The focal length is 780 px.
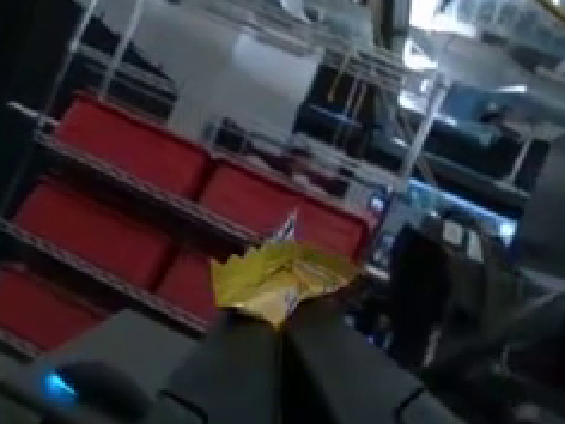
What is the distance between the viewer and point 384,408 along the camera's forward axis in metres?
0.073

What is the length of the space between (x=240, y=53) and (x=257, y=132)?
545 mm

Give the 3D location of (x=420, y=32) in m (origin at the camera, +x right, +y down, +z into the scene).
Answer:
(0.859, -1.150, 5.111)

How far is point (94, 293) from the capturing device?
2.600 metres

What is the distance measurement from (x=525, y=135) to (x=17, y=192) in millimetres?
3619

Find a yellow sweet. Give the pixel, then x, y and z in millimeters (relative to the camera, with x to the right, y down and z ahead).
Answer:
[283, 281], at (0, 9, 102)

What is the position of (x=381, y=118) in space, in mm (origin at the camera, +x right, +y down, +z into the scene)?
(631, -616, 5240)

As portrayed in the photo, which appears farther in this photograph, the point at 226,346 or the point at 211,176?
the point at 211,176

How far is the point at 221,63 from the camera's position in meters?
5.174

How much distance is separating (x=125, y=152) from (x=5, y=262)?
606 mm

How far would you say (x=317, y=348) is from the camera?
0.285 feet

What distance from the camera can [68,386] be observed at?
868mm

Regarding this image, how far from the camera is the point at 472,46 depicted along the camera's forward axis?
5097 mm

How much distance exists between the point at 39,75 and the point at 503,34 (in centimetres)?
285.3

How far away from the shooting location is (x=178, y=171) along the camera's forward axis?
2.574 meters

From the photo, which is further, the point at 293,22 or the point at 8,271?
the point at 293,22

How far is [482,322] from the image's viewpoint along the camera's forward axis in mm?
455

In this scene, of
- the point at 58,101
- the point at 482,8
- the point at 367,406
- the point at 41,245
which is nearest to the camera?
the point at 367,406
